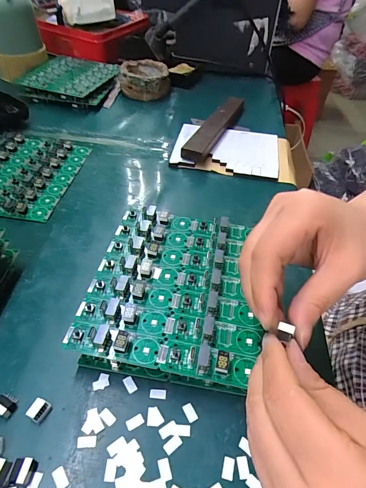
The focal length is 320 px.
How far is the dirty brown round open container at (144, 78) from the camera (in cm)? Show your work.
Edges: (118, 79), (170, 79)
True size ~ 9.2 cm
Size in the image = 170 - 118 = 52 px
Depth = focal length * true size / size in the image = 320 * 9.2 / 52 = 56.6 cm
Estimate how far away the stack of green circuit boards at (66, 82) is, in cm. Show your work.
Edges: (15, 80), (109, 93)
True size ~ 16.5 cm
Size in the image = sqrt((109 - 15)**2 + (93 - 80)**2) = 95 px
Depth = focal length * true size / size in the image = 320 * 16.5 / 95 = 55.6 cm
